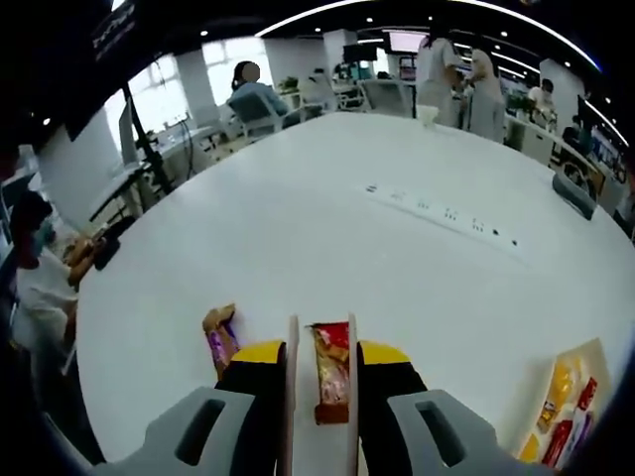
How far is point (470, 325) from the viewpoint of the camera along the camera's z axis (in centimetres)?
14.2

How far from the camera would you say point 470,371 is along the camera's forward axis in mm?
115

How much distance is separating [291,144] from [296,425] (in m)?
0.59

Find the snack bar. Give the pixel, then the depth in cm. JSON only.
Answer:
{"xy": [330, 372], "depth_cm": 12.9}

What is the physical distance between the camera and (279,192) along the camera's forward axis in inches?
13.31

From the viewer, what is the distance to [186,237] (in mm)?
296

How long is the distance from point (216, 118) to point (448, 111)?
397.6cm

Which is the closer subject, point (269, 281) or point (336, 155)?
point (269, 281)

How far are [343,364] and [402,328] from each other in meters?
0.06

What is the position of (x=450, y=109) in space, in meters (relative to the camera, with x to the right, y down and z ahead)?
(1.356, -1.416, 1.526)

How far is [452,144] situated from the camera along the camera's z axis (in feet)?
1.43

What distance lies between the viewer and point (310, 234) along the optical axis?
0.25 m

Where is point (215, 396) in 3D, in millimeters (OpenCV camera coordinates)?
(-35, 51, 52)

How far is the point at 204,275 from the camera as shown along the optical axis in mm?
230

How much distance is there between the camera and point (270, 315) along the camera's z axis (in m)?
0.18

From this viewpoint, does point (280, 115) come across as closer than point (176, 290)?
No

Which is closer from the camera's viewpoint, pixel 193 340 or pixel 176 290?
pixel 193 340

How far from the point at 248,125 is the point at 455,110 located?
6.852 feet

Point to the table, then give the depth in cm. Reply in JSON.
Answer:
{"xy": [298, 238], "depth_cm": 25.1}

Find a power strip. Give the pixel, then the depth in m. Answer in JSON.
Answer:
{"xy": [442, 211], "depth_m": 0.252}
